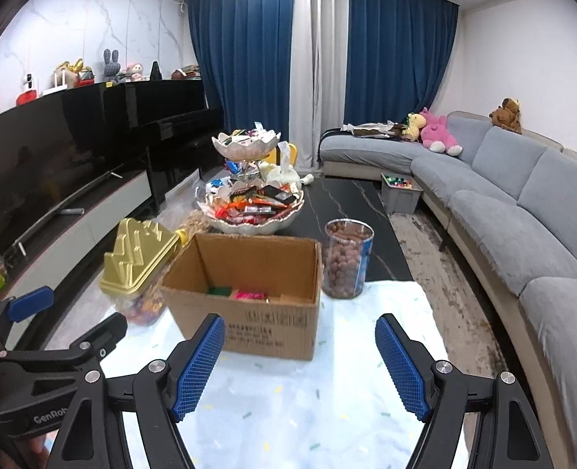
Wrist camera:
1. The spot at pixel <441, 108> is further than the spot at pixel <405, 373> by how much? A rough figure will do. Tell me briefly.
Something like 207 cm.
2. does the spot at pixel <433, 239> sit closer to the lens than the spot at pixel <188, 91> does
Reply YES or NO.
YES
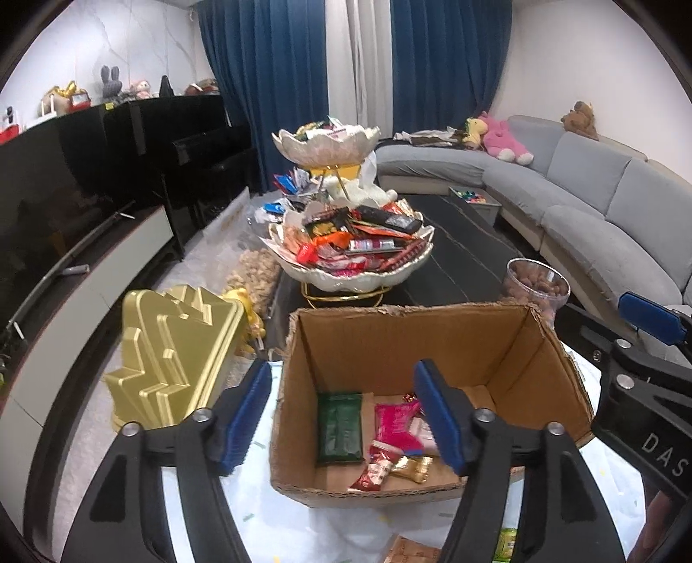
3. The spot at pixel <205, 188> is further than the spot at pixel <277, 292> by how much? A rough figure will do. Tell me briefly.
Something like 111 cm.
4. does the spot at pixel <422, 329> sit closer to the lens than the spot at pixel <339, 109> does
Reply YES or NO.
YES
